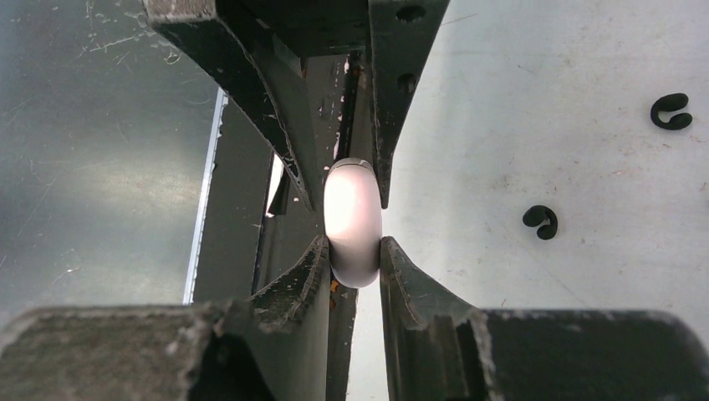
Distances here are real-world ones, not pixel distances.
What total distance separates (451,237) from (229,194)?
0.20 m

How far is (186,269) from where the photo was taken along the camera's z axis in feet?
1.10

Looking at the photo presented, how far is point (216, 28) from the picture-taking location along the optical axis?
9.8 cm

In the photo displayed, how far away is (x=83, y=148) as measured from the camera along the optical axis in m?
0.38

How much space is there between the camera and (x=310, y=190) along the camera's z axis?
17.7 cm

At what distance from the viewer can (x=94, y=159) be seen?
37.4 cm

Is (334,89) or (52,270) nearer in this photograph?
(334,89)

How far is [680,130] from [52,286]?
0.58 m

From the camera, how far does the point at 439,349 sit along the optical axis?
0.05 meters

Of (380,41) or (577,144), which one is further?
(577,144)

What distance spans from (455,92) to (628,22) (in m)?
0.14

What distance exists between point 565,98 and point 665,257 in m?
0.14

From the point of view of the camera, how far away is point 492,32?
305mm

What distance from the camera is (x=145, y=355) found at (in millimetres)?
32

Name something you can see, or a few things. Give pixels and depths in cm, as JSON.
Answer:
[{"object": "table", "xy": [585, 50], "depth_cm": 28.7}]

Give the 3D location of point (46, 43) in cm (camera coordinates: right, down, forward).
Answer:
(-35.8, -18.2, 41.0)

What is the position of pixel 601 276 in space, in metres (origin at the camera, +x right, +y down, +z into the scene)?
(0.181, 0.056, 0.265)

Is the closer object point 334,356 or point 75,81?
point 334,356
